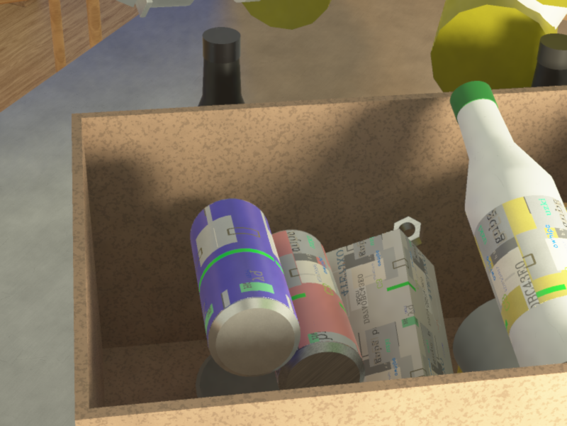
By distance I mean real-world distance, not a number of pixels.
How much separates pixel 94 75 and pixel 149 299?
18.98 inches

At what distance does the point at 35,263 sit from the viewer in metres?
0.994

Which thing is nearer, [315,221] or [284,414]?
[284,414]

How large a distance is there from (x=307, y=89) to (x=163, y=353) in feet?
1.547

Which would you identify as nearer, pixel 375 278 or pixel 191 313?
pixel 375 278

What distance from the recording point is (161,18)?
1.417m

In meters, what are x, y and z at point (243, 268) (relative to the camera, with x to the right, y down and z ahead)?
(-0.023, 0.032, 0.641)

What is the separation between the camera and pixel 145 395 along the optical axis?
858mm

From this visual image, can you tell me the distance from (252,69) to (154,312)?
0.495 metres

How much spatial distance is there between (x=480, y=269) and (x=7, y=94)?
6.979ft

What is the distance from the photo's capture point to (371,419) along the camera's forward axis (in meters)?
0.573

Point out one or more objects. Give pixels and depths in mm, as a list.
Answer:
- can (242, 290): 621 mm

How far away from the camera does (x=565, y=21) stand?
1.443 m

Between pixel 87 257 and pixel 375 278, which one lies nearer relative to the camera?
pixel 87 257

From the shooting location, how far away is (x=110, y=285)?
2.836 feet

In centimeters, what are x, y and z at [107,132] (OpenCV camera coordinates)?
(-12.6, -5.7, 78.5)

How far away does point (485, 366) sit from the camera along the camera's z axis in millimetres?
758

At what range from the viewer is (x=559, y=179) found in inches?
34.49
